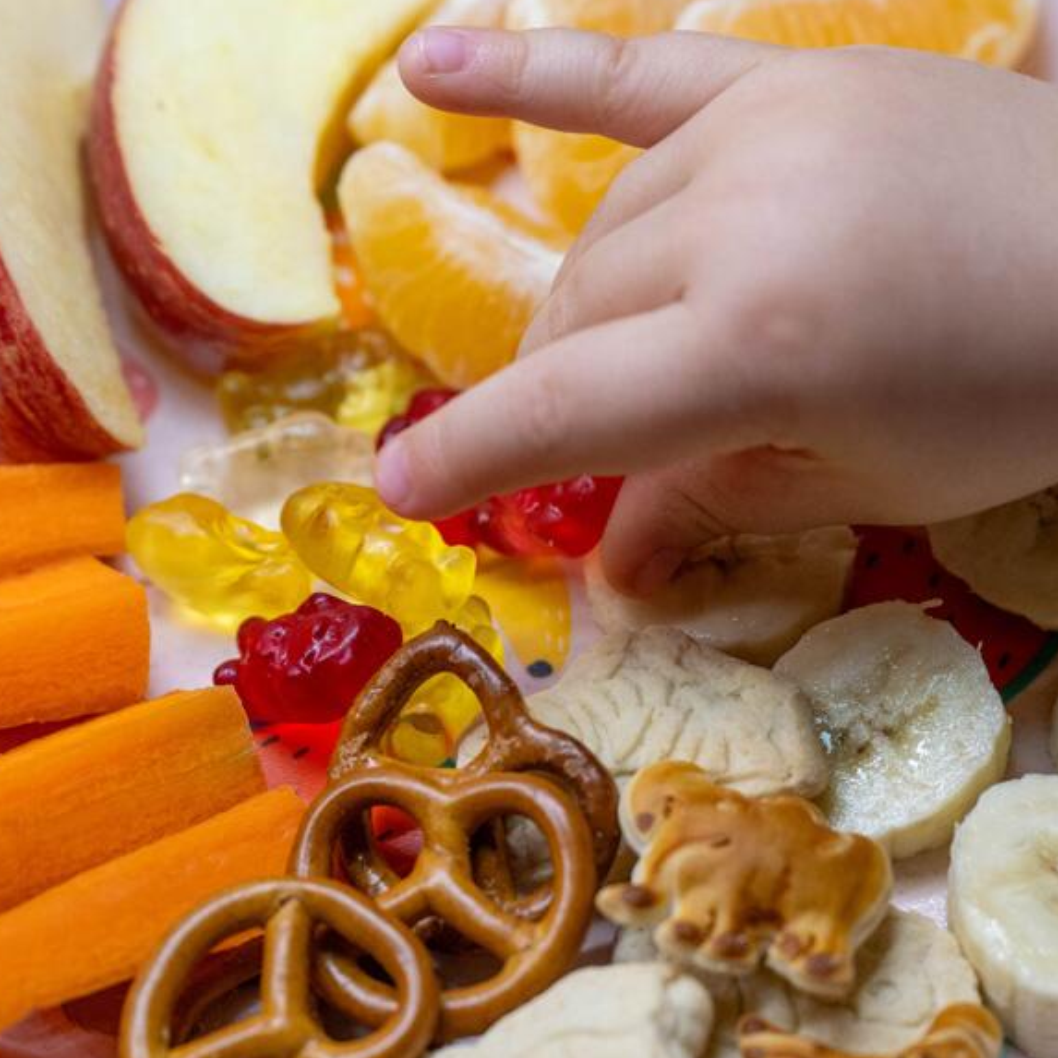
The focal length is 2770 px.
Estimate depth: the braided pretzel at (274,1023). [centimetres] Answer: 30.1
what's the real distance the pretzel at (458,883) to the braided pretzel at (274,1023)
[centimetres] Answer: 2.6
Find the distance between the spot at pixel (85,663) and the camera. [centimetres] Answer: 34.1
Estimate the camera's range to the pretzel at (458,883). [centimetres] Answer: 31.2
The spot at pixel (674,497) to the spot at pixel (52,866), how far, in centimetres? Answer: 8.7
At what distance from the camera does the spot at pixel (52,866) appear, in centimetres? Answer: 32.2
